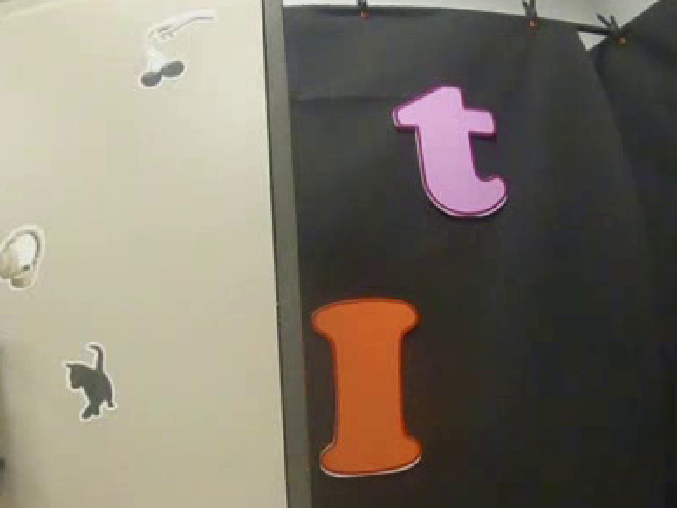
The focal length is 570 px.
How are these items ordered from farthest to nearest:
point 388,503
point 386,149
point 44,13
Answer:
1. point 386,149
2. point 388,503
3. point 44,13

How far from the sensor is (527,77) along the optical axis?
1059 mm

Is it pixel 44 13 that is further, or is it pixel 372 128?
pixel 372 128

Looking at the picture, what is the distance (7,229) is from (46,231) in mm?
36

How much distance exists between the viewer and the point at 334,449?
82.1cm

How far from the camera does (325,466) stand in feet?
2.667

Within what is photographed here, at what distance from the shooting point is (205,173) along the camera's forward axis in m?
0.417

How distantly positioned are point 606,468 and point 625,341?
0.849ft

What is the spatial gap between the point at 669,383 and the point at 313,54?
0.964 meters

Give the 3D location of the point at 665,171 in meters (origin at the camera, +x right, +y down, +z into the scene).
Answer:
(0.635, -0.205, 0.949)

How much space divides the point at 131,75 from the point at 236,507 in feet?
1.324

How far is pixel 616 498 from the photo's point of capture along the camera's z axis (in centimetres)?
82.9

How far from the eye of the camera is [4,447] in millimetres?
345

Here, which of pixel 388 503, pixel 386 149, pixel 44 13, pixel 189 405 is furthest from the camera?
pixel 386 149

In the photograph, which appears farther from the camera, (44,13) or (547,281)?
(547,281)

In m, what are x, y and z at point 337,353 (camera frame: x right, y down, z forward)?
(0.000, 0.176, 0.860)

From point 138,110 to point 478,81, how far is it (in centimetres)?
80.5

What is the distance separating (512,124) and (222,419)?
2.893 ft

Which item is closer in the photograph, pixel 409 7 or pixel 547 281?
pixel 547 281

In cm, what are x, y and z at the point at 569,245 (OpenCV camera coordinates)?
(41.7, -3.0, 95.1)

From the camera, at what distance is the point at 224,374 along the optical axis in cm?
37.9

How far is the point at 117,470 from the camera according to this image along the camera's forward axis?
0.351 m

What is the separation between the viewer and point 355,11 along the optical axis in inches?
43.22
